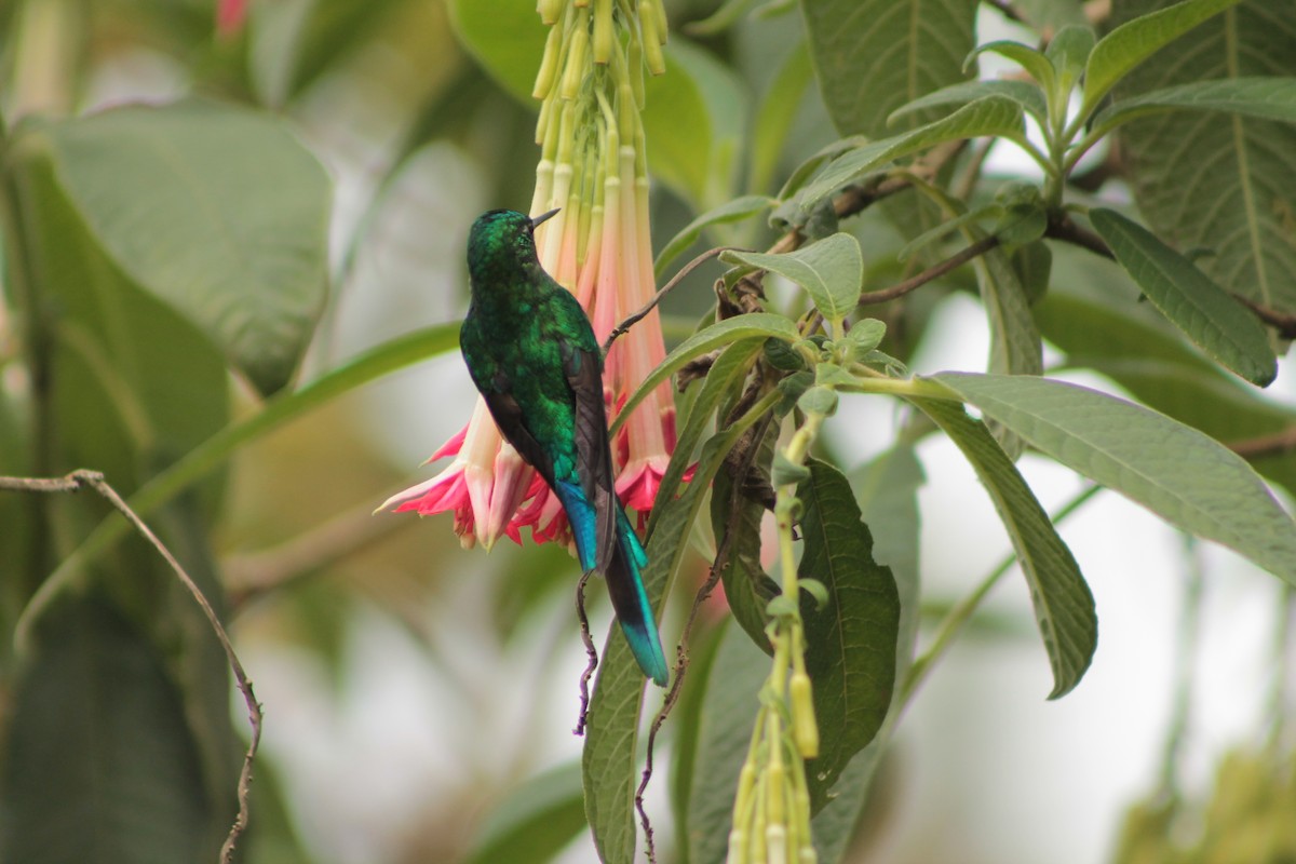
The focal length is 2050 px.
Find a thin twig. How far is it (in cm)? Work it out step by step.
Position in the image: (588, 651)
Opposite edges: (583, 733), (584, 572)
Apparent span = sqrt((584 - 583)^2 + (733 - 572)^2) = 161 px
Physical span: about 3.8 cm
Depth = focal length * physical span / apparent span = 2050 * 3.8 / 161 = 48.4 cm
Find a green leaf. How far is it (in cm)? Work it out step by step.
Position in the image: (844, 625)
Opposite edges: (825, 802), (834, 468)
Apparent span = sqrt((834 - 825)^2 + (802 - 468)^2) = 334 px
Physical span: about 7.9 cm
Depth = focal length * physical span / apparent span = 2050 * 7.9 / 334 = 48.5 cm
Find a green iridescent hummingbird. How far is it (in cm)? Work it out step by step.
Position in the image: (556, 408)
Opposite edges: (482, 214), (661, 684)
Apparent span = sqrt((661 - 482)^2 + (684 - 214)^2) = 503 px
Physical span: about 12.5 cm
Depth = focal length * physical span / apparent span = 2050 * 12.5 / 503 = 50.9 cm
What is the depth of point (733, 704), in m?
0.627
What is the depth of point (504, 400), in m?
0.513
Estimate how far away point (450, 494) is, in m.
0.530
